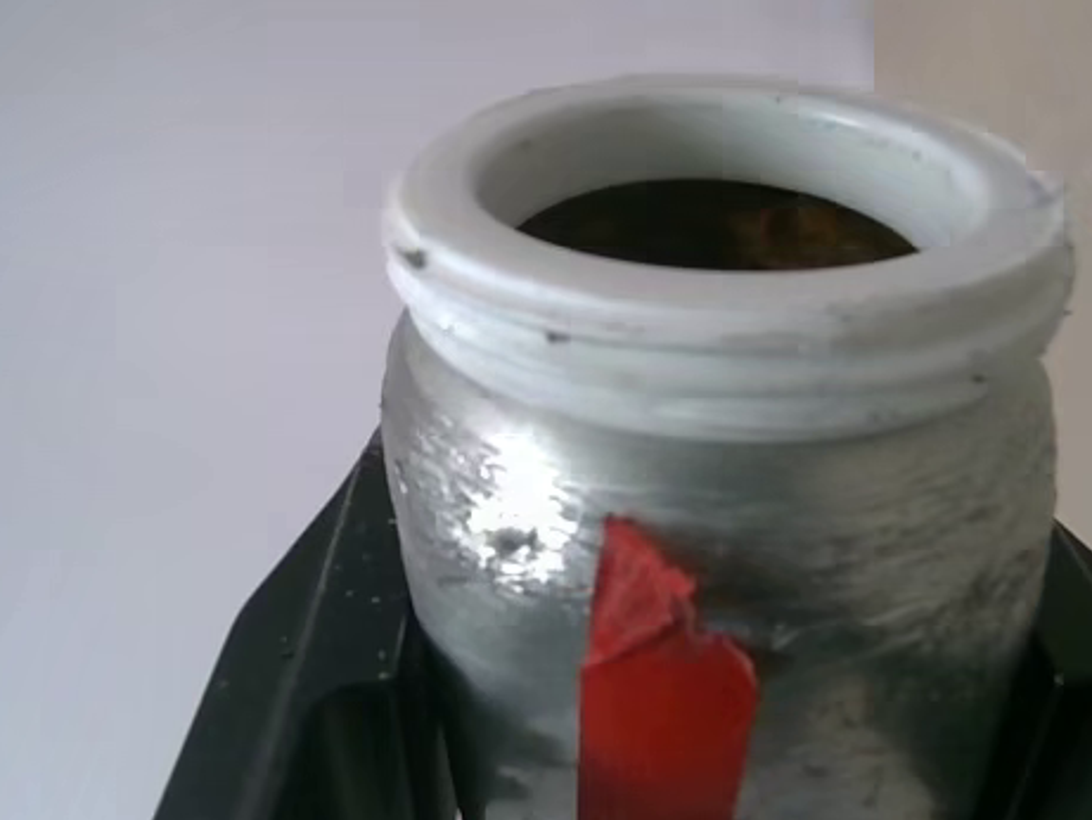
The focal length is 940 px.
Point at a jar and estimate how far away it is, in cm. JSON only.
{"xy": [832, 437], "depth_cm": 5.2}
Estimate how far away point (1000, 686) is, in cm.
6.2
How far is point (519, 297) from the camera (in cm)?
5.1
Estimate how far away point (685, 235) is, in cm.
7.0
